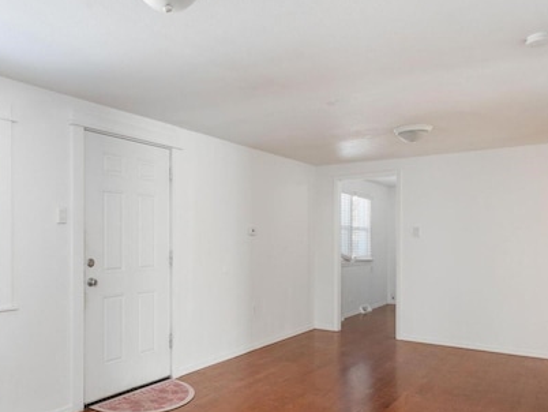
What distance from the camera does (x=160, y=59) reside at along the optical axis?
2.68m

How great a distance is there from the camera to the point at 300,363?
4.68m

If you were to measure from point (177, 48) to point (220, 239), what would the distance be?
101 inches

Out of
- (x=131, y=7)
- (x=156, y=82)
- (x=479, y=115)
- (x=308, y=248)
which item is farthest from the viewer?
(x=308, y=248)

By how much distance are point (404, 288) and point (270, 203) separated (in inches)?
79.8

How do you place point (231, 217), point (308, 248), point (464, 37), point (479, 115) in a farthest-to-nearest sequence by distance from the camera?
point (308, 248) → point (231, 217) → point (479, 115) → point (464, 37)

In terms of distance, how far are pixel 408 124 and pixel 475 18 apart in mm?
1991

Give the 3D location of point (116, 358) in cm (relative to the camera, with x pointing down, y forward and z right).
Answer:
(127, 356, -131)

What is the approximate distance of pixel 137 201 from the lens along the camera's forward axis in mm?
3852

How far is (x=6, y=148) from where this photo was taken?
2.86 m

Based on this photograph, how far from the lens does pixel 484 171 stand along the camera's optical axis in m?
5.61

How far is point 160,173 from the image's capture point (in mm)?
4101

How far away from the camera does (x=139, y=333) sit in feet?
12.4

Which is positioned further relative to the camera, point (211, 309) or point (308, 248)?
point (308, 248)

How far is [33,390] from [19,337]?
0.40 metres

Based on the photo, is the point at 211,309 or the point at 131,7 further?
the point at 211,309

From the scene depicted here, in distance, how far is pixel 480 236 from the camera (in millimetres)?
5586

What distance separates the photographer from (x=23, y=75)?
113 inches

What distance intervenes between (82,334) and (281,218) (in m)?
3.11

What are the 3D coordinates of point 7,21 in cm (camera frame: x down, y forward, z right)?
(-89, 214, -129)

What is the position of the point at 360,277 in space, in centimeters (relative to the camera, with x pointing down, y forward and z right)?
(129, 818, 149)

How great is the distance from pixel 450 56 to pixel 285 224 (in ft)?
11.2

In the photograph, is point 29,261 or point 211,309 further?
point 211,309
